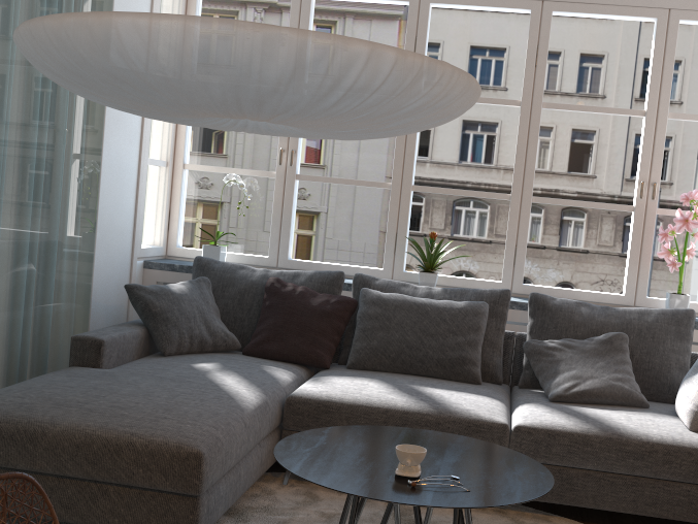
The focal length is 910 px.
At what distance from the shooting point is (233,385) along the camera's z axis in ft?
12.5

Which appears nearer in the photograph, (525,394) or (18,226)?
(18,226)

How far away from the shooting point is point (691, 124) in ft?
179

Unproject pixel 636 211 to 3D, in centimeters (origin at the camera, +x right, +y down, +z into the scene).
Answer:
(160, -28, 504)

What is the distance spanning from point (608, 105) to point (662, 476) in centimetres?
5622

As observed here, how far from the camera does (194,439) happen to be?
2.99 m

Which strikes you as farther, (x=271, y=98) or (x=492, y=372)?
(x=492, y=372)

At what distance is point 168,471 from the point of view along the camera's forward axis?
115 inches

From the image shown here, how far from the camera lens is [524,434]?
368 centimetres

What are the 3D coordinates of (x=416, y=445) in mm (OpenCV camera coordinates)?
(218, 594, 2943)

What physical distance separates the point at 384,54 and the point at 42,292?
237cm

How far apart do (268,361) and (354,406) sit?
752 millimetres

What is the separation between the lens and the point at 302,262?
538cm

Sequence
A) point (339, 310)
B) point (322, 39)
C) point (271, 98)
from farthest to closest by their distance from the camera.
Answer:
point (339, 310), point (271, 98), point (322, 39)

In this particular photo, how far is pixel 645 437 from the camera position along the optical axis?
364 centimetres

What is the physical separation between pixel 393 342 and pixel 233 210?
199 ft

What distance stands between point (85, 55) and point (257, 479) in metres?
1.85

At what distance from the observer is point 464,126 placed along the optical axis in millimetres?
60480

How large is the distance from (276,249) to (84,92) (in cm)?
269

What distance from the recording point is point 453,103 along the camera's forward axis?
108 inches

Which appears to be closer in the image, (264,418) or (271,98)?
(271,98)

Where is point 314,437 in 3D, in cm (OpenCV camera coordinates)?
(-11, 56, 292)

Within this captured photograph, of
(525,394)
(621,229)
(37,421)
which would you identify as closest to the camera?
(37,421)
